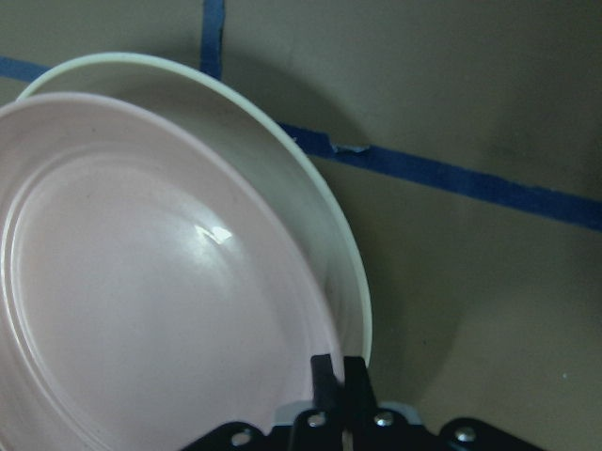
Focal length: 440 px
Would you say pixel (x=433, y=276) is behind pixel (x=385, y=379), depth-wise, from the camera's view?
(a) Yes
(b) No
(b) No

is pixel (x=253, y=49) closer than 30 cm to the camera
(a) Yes
(b) No
(a) Yes

From where this photo was taken, how far away is pixel (x=424, y=106)?
(a) 15.3 cm
(b) 33.5 cm
(c) 160.0 cm
(d) 73.2 cm
(a) 15.3 cm

Range to pixel (x=519, y=385)?
(a) 17.8 cm
(b) 8.2 cm
(c) 12.1 cm
(d) 26.3 cm
(a) 17.8 cm

Checking: how far is pixel (x=255, y=121) from my camera right now?
(a) 16.9 cm
(b) 62.7 cm
(c) 32.6 cm
(a) 16.9 cm

At what distance from the camera does pixel (x=277, y=67) appear?
(a) 9.9 cm
(b) 16.7 cm
(b) 16.7 cm

